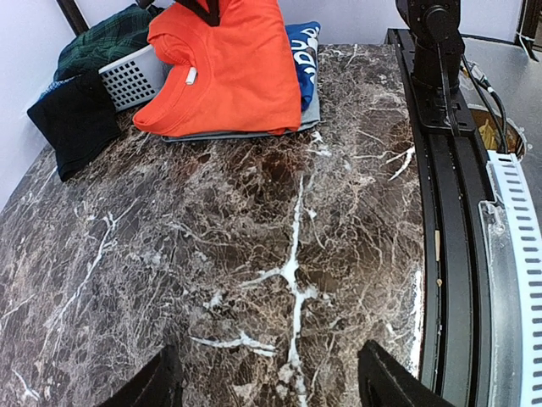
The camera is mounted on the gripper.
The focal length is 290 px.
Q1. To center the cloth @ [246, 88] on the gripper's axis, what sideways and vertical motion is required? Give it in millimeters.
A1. 24 to the left, then 81 up

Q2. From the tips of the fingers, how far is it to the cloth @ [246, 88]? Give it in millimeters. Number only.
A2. 280

